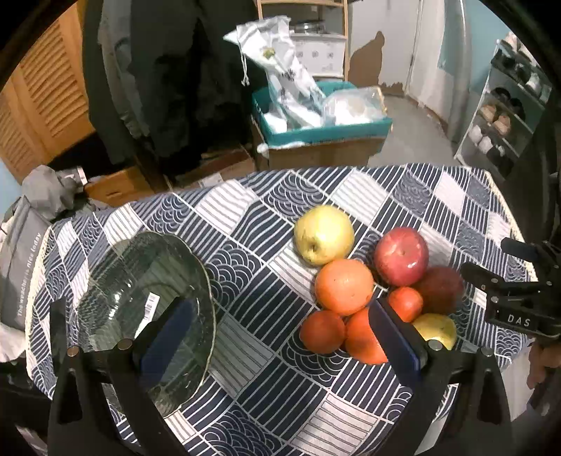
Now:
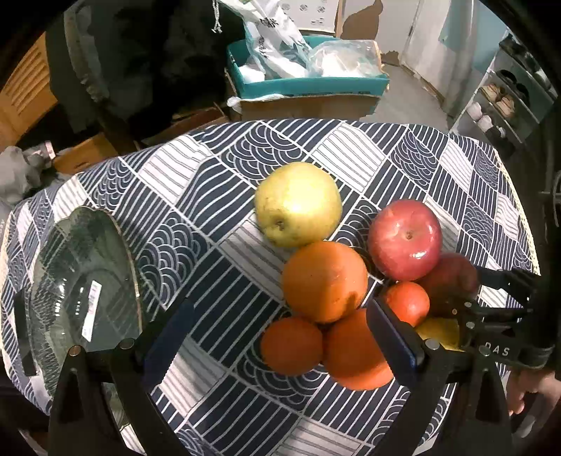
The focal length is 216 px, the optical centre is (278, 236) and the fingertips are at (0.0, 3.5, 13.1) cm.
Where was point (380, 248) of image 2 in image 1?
[382, 262]
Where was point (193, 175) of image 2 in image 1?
[243, 213]
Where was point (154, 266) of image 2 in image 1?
[214, 280]
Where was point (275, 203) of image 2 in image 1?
[310, 234]
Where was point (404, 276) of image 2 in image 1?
[401, 282]
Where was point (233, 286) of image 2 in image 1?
[279, 292]
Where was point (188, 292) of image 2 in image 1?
[245, 297]
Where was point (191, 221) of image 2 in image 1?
[246, 247]
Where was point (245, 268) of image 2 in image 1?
[287, 280]
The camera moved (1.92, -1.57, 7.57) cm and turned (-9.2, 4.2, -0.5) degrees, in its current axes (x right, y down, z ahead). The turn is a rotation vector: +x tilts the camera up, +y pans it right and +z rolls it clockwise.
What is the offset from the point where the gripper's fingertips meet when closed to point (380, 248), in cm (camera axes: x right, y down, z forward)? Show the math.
Match in image 1: (382, 262)
Lens distortion: too large to triangulate
Depth by eye ≈ 16.2 cm
Right of the camera ≈ 8.3 cm
Down from the camera ≈ 1.0 cm
Offset = (right, down, depth) - fingertips = (8.3, 1.0, 16.2) - (0.0, 3.5, 13.1) = (8.3, -2.5, 3.1) cm
Between the fingers? no
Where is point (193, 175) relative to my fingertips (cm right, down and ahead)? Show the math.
Match in image 1: (243, 213)
Lens distortion: too large to triangulate
Depth by eye ≈ 20.6 cm
Right of the camera ≈ -9.0 cm
Down from the camera ≈ -6.4 cm
Offset = (right, down, depth) - fingertips = (-9.0, -6.4, 20.6) - (0.0, 3.5, 13.1) = (-9.0, -9.9, 7.5) cm
Between the fingers? no
